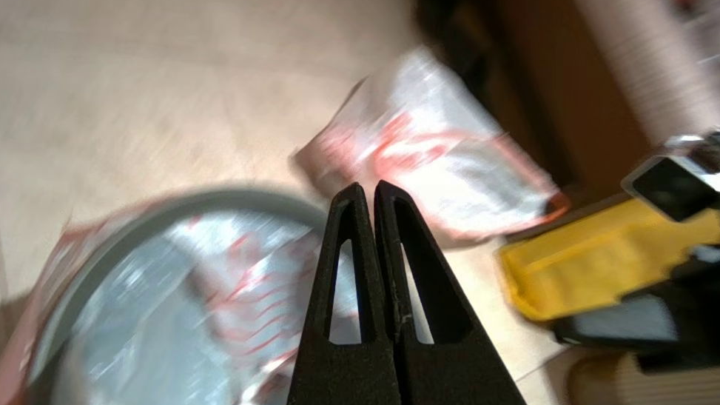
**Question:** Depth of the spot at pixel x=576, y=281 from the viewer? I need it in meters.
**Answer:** Looks like 0.85 m.

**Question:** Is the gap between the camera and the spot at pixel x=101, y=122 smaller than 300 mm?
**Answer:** No.

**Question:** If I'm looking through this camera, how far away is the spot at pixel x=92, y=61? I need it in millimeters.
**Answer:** The camera is 617 mm from the spot at pixel x=92, y=61.

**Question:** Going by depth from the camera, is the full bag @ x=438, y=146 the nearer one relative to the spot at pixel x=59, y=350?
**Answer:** No.

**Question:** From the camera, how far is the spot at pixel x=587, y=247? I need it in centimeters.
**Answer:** It's roughly 83 cm from the lens.

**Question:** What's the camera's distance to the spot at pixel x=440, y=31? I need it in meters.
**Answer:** I'd estimate 1.24 m.

